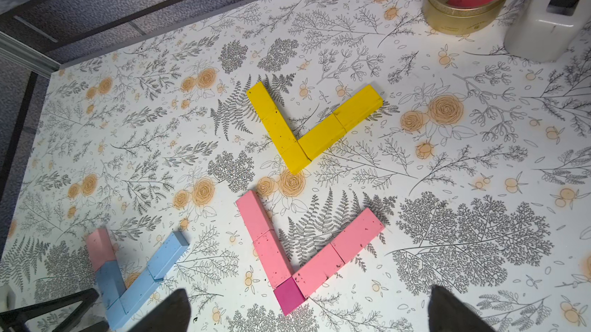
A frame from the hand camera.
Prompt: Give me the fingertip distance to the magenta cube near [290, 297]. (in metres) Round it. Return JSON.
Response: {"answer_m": 0.22}

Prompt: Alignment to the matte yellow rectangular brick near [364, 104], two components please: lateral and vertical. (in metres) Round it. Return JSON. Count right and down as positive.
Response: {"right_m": 0.07, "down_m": -0.01}

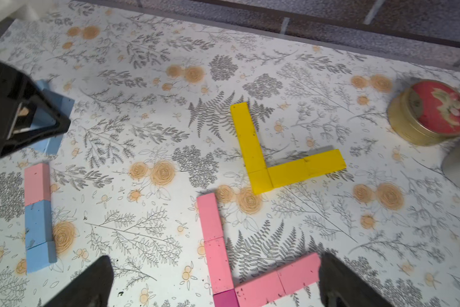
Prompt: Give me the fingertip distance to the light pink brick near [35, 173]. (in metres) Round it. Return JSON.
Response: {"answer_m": 0.38}

